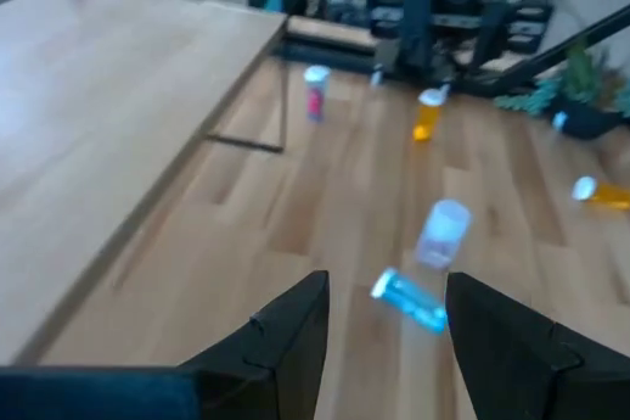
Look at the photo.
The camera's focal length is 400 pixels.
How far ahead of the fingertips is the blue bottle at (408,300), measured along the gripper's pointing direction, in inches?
Still 7.3 in.
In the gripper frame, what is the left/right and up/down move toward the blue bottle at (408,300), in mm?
Go 29 mm right and 114 mm down.
